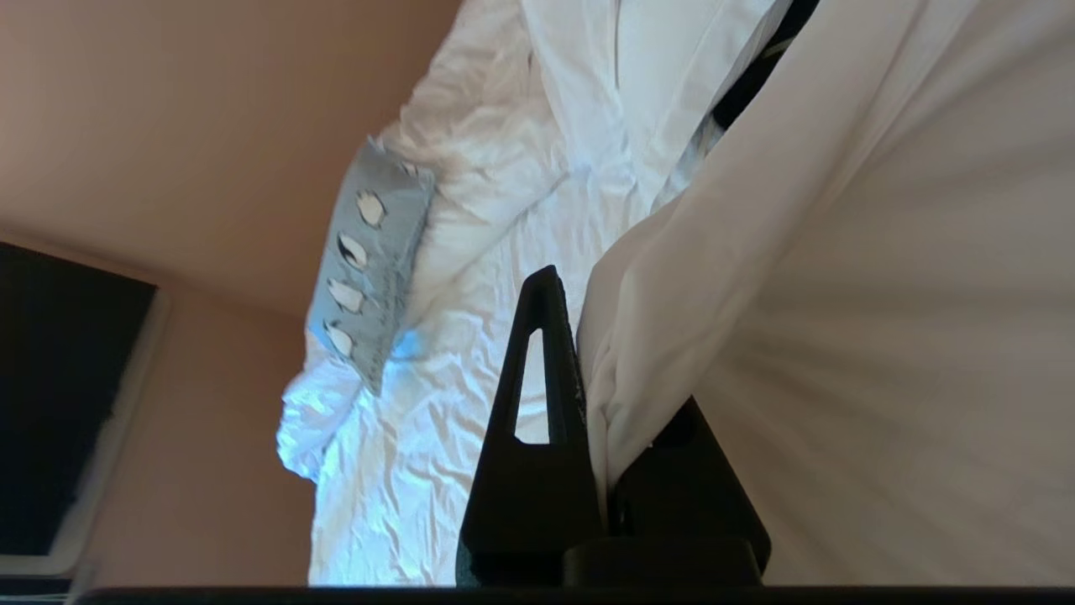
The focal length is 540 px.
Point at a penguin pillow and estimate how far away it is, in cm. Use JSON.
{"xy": [386, 192], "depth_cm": 123.8}
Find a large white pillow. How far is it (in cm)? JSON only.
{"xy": [689, 40], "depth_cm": 66.7}
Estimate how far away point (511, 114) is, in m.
1.08
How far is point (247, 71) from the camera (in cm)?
210.5
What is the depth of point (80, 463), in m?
1.98
